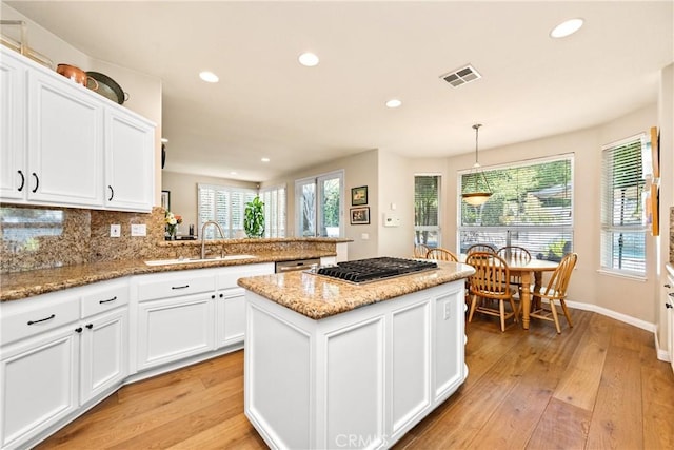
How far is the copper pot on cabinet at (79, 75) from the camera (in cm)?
181.1
